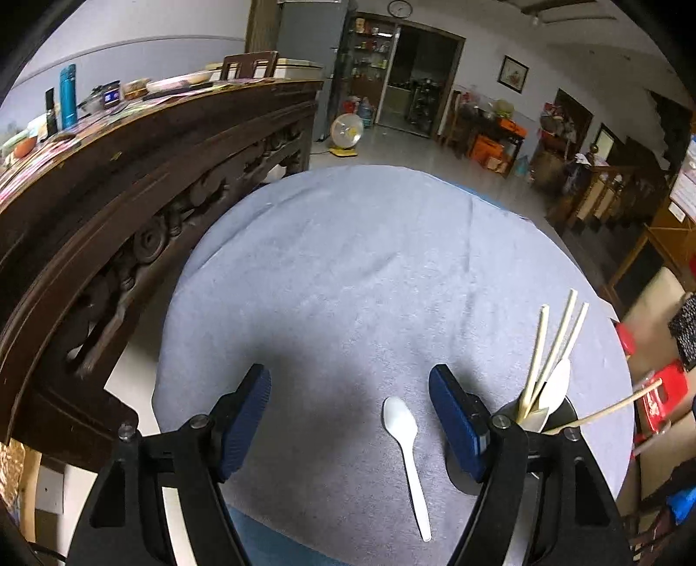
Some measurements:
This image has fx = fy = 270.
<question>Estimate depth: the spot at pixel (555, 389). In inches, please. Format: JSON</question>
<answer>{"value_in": 6}</answer>
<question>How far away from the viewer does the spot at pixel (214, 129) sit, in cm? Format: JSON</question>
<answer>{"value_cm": 29}</answer>
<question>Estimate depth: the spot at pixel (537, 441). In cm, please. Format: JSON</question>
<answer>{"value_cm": 6}</answer>
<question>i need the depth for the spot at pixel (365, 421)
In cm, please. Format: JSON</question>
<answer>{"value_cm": 23}</answer>
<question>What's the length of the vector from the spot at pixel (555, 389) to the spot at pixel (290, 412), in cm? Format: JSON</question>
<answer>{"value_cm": 22}</answer>
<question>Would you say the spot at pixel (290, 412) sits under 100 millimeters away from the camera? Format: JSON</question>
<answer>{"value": false}</answer>
